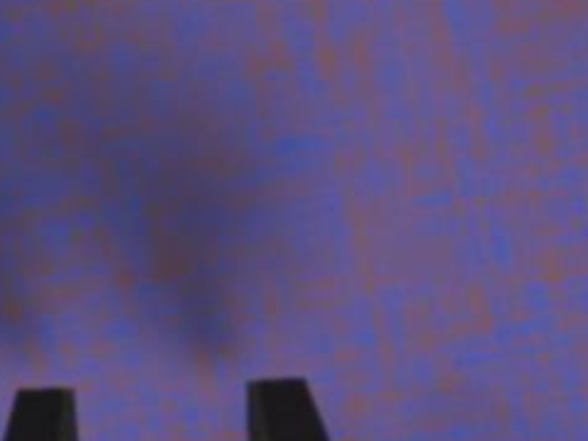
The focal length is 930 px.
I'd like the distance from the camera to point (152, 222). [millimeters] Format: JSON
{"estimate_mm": 141}

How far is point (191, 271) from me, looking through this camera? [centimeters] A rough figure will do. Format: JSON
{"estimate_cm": 14}

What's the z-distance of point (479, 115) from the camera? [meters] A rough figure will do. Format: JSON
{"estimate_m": 0.14}

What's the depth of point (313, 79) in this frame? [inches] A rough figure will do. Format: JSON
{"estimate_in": 5}

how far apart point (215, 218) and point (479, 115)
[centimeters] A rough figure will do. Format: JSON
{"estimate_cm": 4}

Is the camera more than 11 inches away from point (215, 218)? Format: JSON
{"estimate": false}

